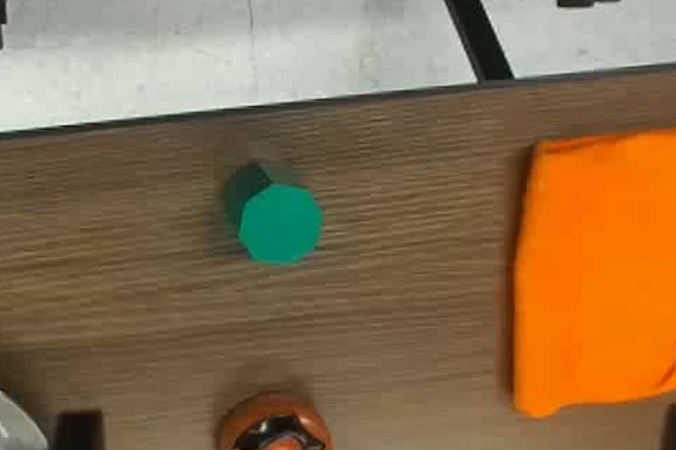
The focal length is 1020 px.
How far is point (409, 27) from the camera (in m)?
1.194
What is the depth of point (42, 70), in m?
1.144
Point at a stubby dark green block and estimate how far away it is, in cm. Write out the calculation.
Position in the image: (274, 213)
Endpoints: (245, 166), (300, 258)
Size in pixels = √((300 - 245)² + (258 - 166)²) = 107 px
Real size ≈ 5.2 cm
Distance from the camera = focal length · real size / size in pixels = 1020 · 5.2 / 107 = 49.6 cm
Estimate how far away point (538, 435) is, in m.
0.596
